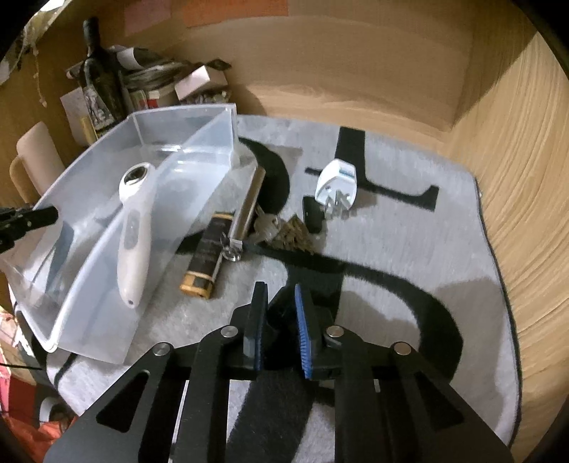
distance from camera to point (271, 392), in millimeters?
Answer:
109 mm
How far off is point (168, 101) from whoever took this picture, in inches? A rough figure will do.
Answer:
12 in
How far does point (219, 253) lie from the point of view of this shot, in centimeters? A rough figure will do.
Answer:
17 cm
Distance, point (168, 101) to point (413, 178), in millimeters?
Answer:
419 mm
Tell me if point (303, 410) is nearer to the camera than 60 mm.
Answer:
No
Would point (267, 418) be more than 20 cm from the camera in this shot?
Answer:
No
